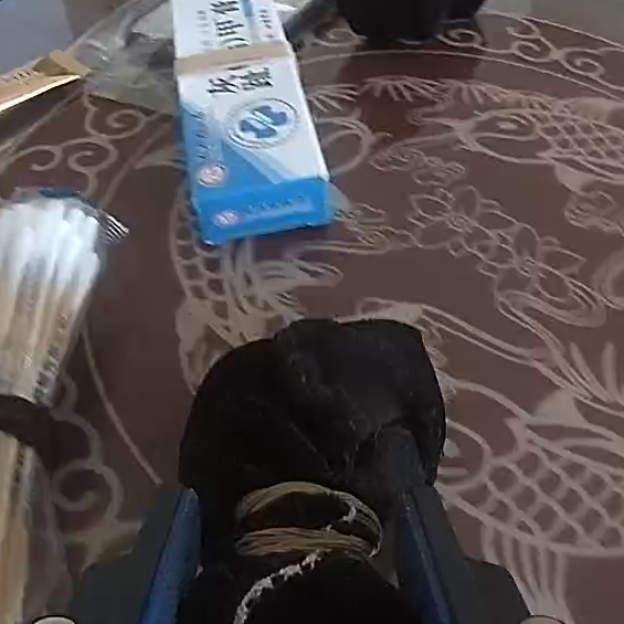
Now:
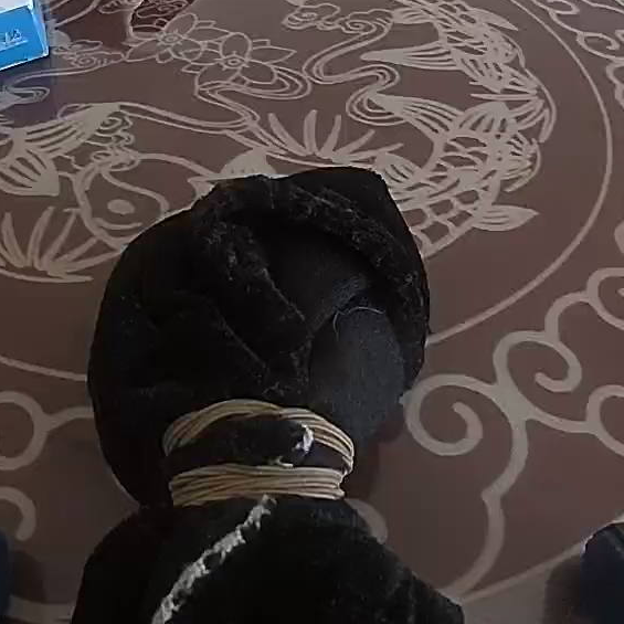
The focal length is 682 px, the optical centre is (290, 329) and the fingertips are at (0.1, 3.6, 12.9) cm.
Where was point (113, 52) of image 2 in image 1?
[400, 230]
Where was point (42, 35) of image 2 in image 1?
[327, 201]
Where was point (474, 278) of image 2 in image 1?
out of view
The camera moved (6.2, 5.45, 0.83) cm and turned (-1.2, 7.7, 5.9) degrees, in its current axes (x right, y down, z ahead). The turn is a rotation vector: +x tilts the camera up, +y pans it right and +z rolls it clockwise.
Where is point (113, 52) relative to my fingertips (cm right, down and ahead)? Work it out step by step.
Match in image 1: (400, 230)
Lens distortion: too large to triangulate
Depth ≈ 21.0 cm
Right of the camera ≈ -6.0 cm
Down from the camera ≈ -9.3 cm
From the fingertips = (right, down, depth) − fingertips = (-6.0, -9.3, 21.0) − (0.1, 3.6, 12.9) = (-6.1, -12.9, 8.1) cm
Between the fingers? no
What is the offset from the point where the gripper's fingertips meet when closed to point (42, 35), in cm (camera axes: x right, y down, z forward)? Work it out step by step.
Match in image 1: (327, 201)
Lens distortion: too large to triangulate
Depth ≈ 20.3 cm
Right of the camera ≈ -8.3 cm
Down from the camera ≈ -9.9 cm
From the fingertips = (right, down, depth) − fingertips = (-8.3, -9.9, 20.3) − (0.1, 3.6, 12.9) = (-8.4, -13.5, 7.4) cm
Between the fingers? no
